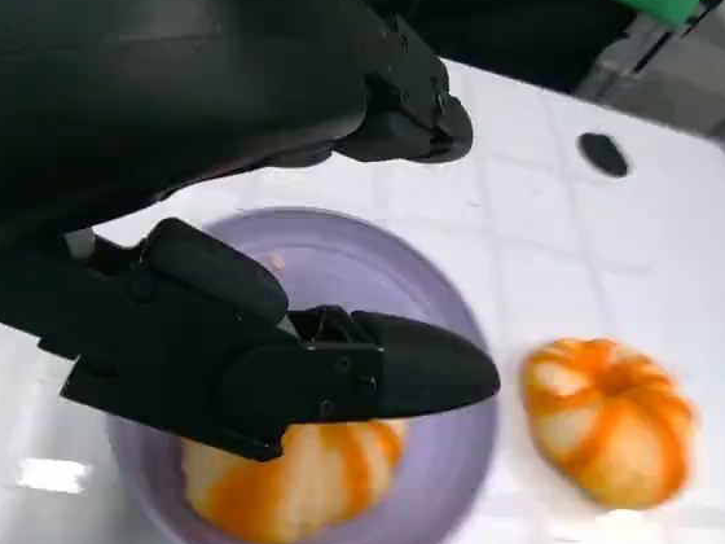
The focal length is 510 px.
Of the pair the spot at pixel <315, 233> and the spot at pixel <513, 272>, the one farther out is the spot at pixel <513, 272>.
The camera is separated from the spot at pixel <578, 407> by 27.7 cm.
The real-world distance between the spot at pixel <513, 272> and the spot at pixel <578, 407> is approximately 11.6 cm.
As the crow flies, the spot at pixel <79, 444> to the spot at pixel <429, 468> is 16.7 cm.
